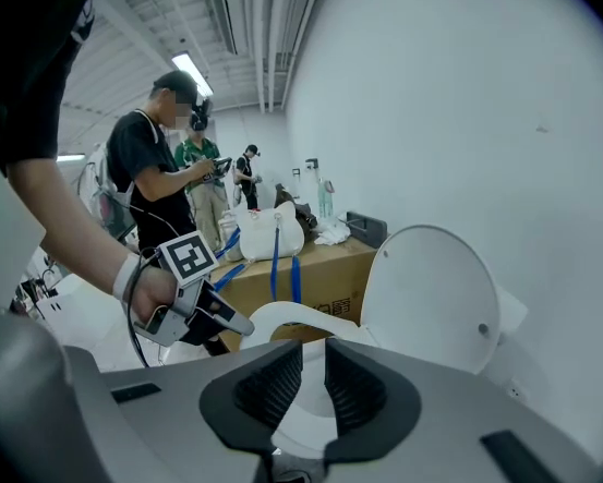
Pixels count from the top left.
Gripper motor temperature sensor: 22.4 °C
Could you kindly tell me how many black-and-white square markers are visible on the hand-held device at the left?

One

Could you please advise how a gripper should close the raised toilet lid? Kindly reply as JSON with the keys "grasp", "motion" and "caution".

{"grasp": "hold the lid lightly near its free edge, away from the hinge", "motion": "swing it down slowly in an arc about its hinge", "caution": "keep hold until it is resting so that it does not slam, and keep hands clear"}

What's the distance from my viewpoint to the spot at pixel (237, 320), in centimeters?

24.1 cm.

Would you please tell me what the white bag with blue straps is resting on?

A cardboard box

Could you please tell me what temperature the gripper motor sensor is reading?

22.4 °C

Checking: how far is the spot at pixel (293, 123) from my camera right now, in centimeters?

251.7 cm.

Would you say the spot at pixel (353, 227) or the lid at pixel (435, 294) is farther from the camera?

The spot at pixel (353, 227).

What's the camera's distance to the spot at pixel (183, 273), in centimeters?

19.6 cm.

